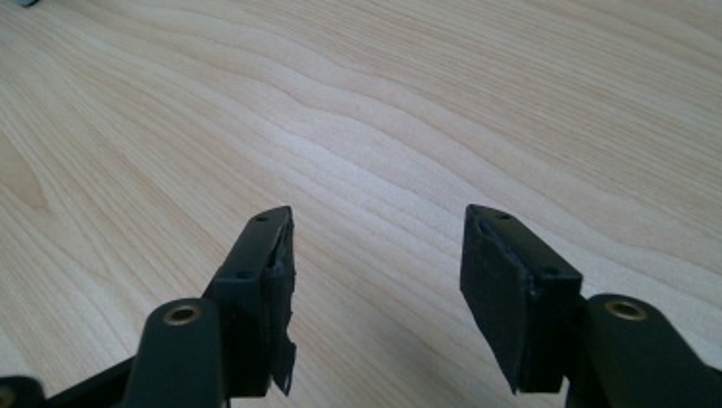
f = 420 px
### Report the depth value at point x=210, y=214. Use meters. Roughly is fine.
Close to 0.17 meters.

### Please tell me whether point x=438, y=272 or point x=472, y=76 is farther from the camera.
Point x=472, y=76, by depth.

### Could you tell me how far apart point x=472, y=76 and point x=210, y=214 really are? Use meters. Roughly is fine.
Just about 0.13 meters.

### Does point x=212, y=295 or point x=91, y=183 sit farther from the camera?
The more distant is point x=91, y=183.

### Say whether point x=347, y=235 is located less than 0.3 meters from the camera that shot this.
Yes.

